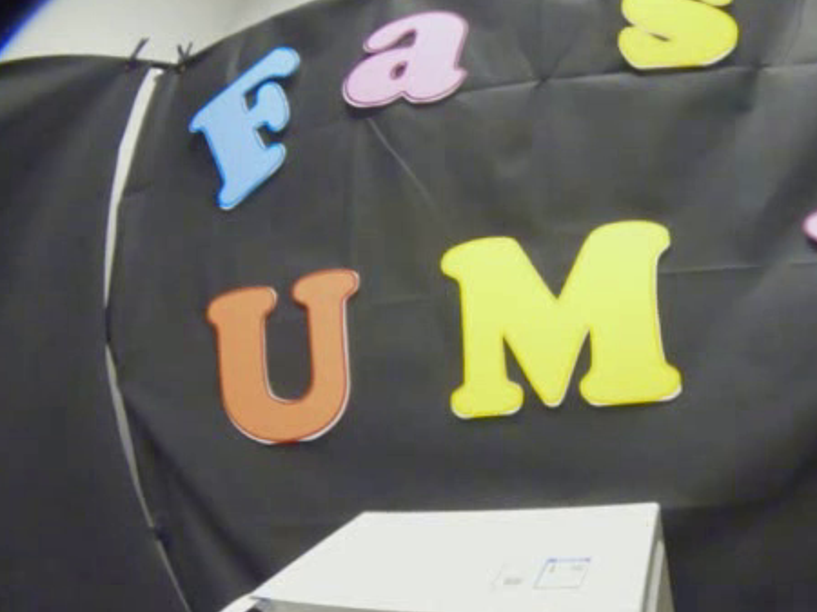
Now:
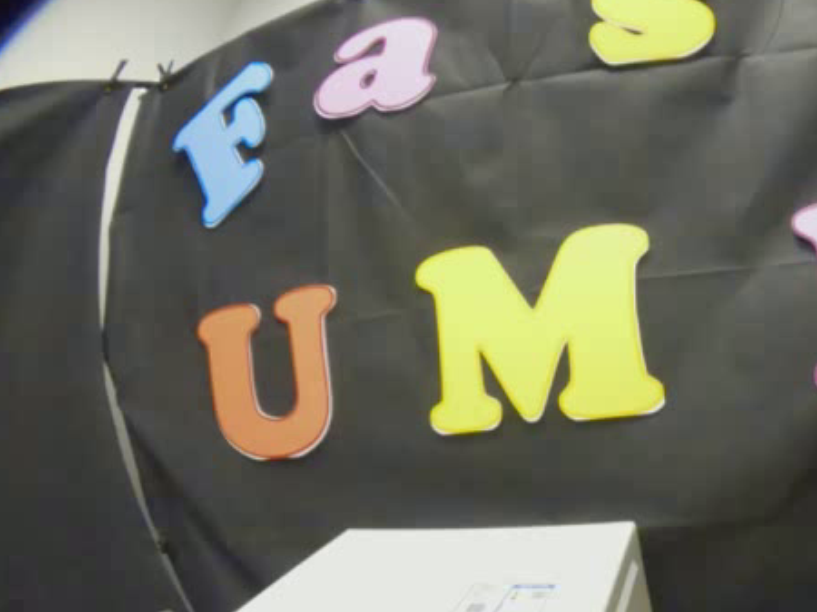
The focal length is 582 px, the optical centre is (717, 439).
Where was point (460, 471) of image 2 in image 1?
[477, 454]
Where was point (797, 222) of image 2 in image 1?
[809, 225]
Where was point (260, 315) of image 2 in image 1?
[277, 297]
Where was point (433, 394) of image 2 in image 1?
[454, 379]
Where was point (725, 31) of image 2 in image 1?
[746, 42]
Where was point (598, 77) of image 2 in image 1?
[625, 79]
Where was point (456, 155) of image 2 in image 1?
[485, 148]
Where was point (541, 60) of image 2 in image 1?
[570, 61]
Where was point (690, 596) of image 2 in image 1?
[704, 578]
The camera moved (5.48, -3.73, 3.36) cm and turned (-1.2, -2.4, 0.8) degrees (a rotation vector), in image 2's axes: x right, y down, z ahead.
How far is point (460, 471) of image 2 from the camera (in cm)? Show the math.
Same point in image 1: (477, 454)
Lens distortion: too large to triangulate
Estimated depth ≈ 81.5 cm
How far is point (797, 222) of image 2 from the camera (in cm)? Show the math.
Same point in image 1: (809, 225)
Lens distortion: too large to triangulate
Estimated depth ≈ 72.6 cm
